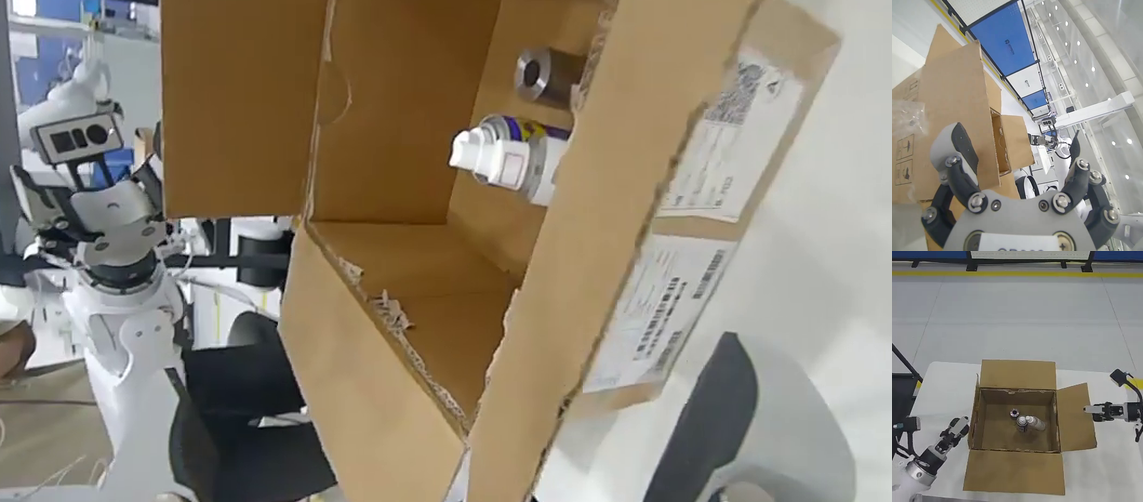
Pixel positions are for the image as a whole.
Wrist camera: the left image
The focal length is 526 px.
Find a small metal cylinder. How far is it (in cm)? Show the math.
Pixel: (544, 72)
Opposite edges: (539, 102), (555, 50)
Apparent size = sqrt((555 - 539)^2 + (102 - 50)^2) = 54 px
True size ≈ 3.6 cm
Distance = focal length * true size / apparent size = 526 * 3.6 / 54 = 35.1 cm
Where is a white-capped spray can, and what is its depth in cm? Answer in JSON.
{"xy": [506, 158], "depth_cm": 34.0}
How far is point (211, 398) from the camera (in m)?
0.978
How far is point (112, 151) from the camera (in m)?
0.462
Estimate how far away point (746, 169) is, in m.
0.272
